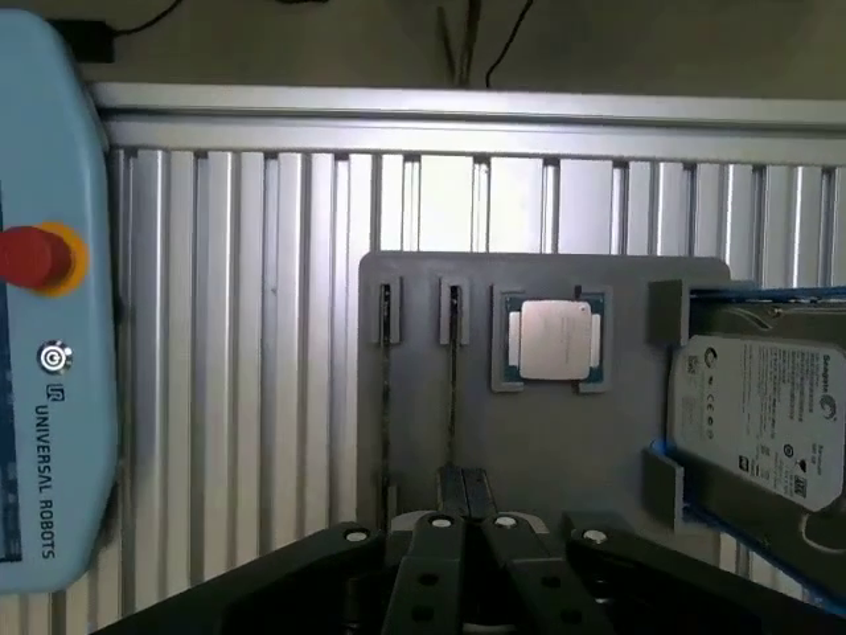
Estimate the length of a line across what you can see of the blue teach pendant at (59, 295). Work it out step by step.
Real span ≈ 28.2 cm
Opposite edges: (59, 39), (59, 589)
Apparent span = 589 - 39 = 550 px
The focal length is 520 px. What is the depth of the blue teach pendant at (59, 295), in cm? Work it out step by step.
Depth = focal length * real span / apparent span = 520 * 28.2 / 550 = 26.7 cm
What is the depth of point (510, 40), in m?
1.134
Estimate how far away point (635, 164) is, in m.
0.296
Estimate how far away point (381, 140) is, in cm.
29.5
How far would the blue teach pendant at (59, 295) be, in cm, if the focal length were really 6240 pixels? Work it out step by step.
Depth = focal length * real span / apparent span = 6240 * 28.2 / 550 = 319.9 cm
